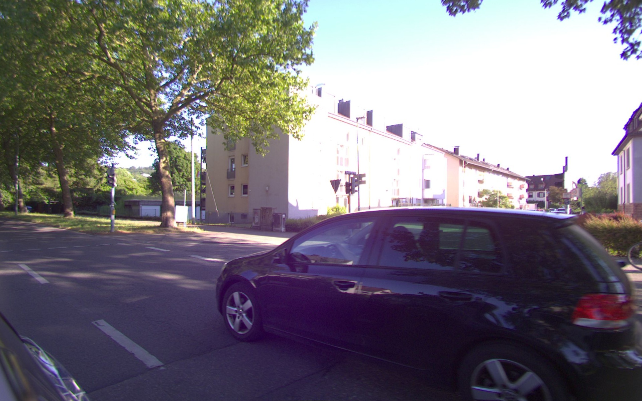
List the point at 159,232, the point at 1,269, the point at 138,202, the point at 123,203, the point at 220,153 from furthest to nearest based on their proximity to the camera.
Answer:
the point at 123,203, the point at 138,202, the point at 220,153, the point at 159,232, the point at 1,269

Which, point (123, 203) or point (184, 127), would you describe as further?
point (123, 203)

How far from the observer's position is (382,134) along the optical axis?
3937 centimetres

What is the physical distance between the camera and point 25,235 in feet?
48.2

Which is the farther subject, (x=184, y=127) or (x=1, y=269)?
(x=184, y=127)

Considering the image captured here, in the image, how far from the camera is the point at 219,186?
110ft

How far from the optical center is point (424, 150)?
1930 inches

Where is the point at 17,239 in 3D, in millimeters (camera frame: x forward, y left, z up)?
(12896, 11541, -1514)

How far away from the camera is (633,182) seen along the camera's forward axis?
27.3 metres

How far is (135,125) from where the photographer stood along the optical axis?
69.4 feet

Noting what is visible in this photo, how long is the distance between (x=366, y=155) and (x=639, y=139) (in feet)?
73.2

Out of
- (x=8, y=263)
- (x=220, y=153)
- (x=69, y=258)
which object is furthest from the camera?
(x=220, y=153)

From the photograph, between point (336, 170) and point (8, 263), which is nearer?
point (8, 263)

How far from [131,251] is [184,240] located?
4.01 metres

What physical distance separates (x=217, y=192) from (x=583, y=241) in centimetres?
3378

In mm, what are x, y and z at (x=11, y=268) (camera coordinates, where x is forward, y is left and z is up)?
(7129, 6511, -1432)

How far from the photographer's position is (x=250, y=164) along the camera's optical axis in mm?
28398

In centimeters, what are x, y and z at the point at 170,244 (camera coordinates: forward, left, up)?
(1239, 540, -162)

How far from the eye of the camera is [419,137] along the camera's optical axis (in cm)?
4758

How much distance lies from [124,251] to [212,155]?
25.4 metres

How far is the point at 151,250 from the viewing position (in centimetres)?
1015

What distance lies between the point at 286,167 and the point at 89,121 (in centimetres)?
1656

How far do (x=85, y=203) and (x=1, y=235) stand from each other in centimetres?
4235
